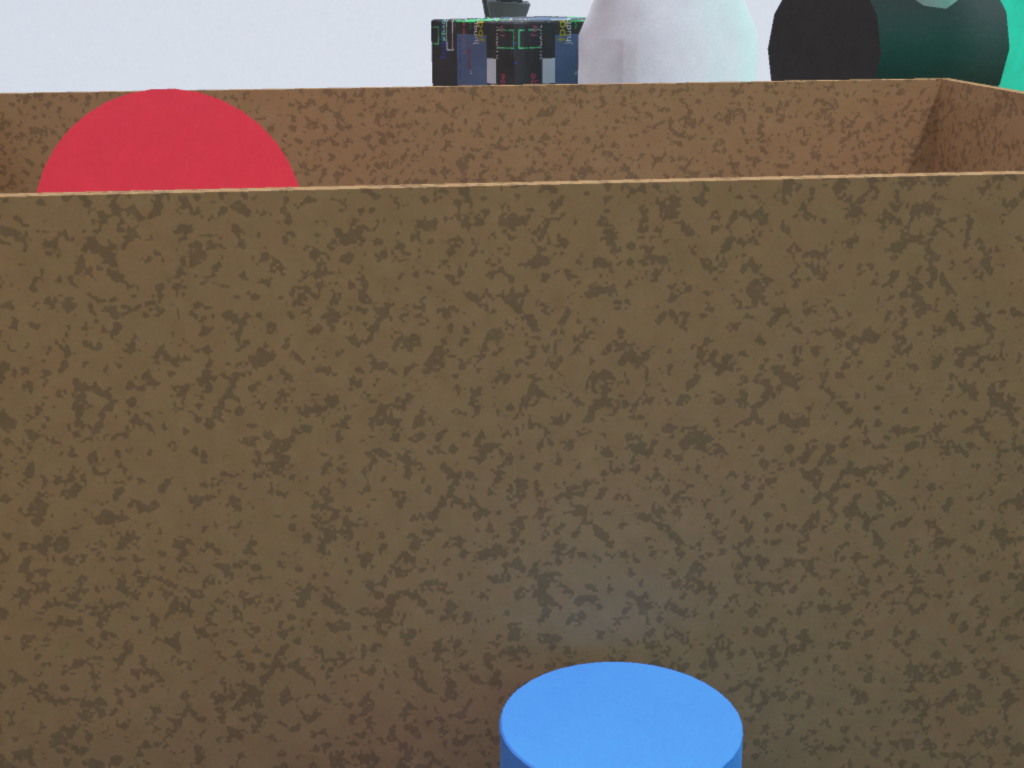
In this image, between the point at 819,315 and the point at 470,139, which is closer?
the point at 819,315

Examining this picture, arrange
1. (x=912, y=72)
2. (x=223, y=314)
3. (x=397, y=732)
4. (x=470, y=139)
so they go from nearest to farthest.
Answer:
(x=223, y=314), (x=397, y=732), (x=470, y=139), (x=912, y=72)

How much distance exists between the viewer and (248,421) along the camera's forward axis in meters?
0.280

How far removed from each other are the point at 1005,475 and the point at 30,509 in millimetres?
214

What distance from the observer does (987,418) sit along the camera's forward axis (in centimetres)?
29.8

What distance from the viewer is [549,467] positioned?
0.290 metres

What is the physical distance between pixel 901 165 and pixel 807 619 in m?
0.289

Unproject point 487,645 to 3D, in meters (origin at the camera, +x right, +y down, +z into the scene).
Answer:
(-0.006, 0.059, 0.301)

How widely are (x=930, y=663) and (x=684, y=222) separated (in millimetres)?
123

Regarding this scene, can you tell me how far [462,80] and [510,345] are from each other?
1.204 feet

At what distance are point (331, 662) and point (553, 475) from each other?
65 mm

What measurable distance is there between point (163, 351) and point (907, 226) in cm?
15.8

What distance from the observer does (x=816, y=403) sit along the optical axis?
29.2cm

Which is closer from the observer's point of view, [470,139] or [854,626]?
[854,626]

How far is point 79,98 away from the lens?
0.503 metres

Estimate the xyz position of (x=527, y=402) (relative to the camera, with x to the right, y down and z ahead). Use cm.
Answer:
(0.3, 0.4, 28.5)

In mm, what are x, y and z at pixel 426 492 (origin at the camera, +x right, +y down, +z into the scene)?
(-18, 23, 289)

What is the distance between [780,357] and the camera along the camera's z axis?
288mm

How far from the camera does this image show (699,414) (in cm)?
29.0

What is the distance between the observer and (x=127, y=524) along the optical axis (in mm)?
284

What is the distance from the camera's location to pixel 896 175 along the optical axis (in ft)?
0.922

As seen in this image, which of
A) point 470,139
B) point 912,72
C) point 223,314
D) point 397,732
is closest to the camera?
point 223,314
